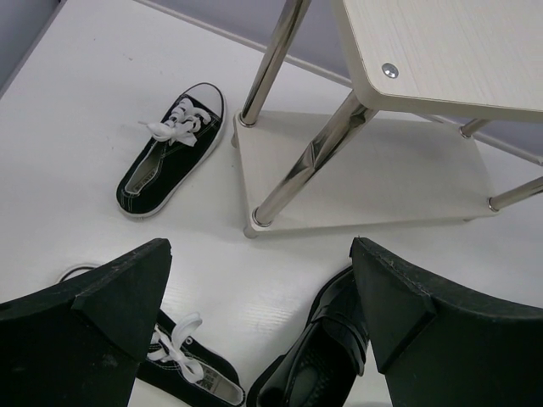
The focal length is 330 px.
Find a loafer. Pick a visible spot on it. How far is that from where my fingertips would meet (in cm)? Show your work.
Where the fingertips would meet: pixel (260, 244), depth ≈ 14.9 cm
Loafer: pixel (316, 373), depth ≈ 39.4 cm
Forward = object depth - fingertip depth = 39.4 - 14.9 = 24.5 cm
Right of the fingertips ≈ 5.6 cm
Down from the fingertips ≈ 18.1 cm
Distance = sqrt(forward^2 + right^2 + down^2) = sqrt(24.5^2 + 5.6^2 + 18.1^2) = 31.0 cm
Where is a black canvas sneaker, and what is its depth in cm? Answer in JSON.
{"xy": [187, 135], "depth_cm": 46.9}
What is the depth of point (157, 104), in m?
0.541
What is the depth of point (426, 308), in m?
0.079
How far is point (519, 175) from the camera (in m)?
0.781
